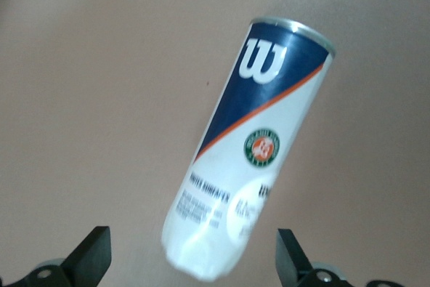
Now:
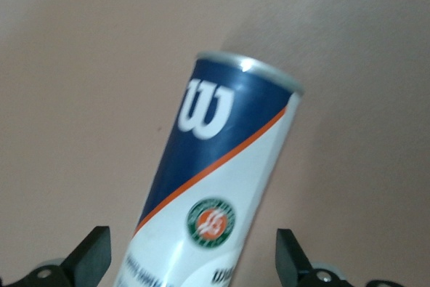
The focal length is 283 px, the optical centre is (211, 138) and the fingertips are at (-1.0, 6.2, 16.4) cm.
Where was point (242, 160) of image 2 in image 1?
[289, 102]
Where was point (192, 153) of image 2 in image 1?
[250, 94]
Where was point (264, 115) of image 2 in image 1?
[307, 68]
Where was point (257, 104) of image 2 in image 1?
[303, 59]
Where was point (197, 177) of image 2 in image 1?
[254, 113]
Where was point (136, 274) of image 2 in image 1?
[201, 185]
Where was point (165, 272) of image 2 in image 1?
[224, 183]
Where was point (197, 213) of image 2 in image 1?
[253, 139]
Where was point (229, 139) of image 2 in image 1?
[281, 84]
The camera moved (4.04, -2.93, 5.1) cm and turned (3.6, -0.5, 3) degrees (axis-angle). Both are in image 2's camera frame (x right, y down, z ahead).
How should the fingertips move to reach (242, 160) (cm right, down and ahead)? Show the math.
Match in image 1: (289, 102)
Lens distortion: small
Without the rotation = (289, 102) rotated by (-3.6, 0.5, -3) degrees = (290, 116)
Shift in x = 290 - 242 = 48 px
Pixels from centre = 290 - 211 = 79 px
Depth = (focal length * move right - pixels from centre * move ahead) / shift = (283 * 4.04 - 79 * 5.1) / 48 = (1143.32 - 402.9) / 48 = 740.42 / 48 = 15.4 cm
Right of the camera = (x - centre x) * depth / focal length = (242 - 211) * 15.4 / 283 = 1.7 cm
Down from the camera = (y - centre y) * depth / focal length = (160 - 138) * 15.4 / 283 = 1.2 cm
Offset = (right, down, depth) - fingertips = (1.7, 1.2, 15.4) - (-1.0, 6.2, 16.4) = (2.7, -5.0, -1.0) cm
Between the fingers? no
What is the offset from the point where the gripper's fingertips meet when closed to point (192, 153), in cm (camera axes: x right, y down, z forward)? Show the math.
Match in image 1: (250, 94)
Lens distortion: small
Without the rotation = (250, 94) rotated by (-3.6, 0.5, -3) degrees = (250, 110)
Shift in x = 250 - 192 = 58 px
Pixels from centre = 250 - 211 = 39 px
Depth = (focal length * move right - pixels from centre * move ahead) / shift = (283 * 4.04 - 39 * 5.1) / 58 = (1143.32 - 198.9) / 58 = 944.42 / 58 = 16.3 cm
Right of the camera = (x - centre x) * depth / focal length = (192 - 211) * 16.3 / 283 = -1.1 cm
Down from the camera = (y - centre y) * depth / focal length = (153 - 138) * 16.3 / 283 = 0.9 cm
Offset = (right, down, depth) - fingertips = (-1.1, 0.9, 16.3) - (-1.0, 6.2, 16.4) = (-0.1, -5.3, -0.1) cm
Between the fingers? no
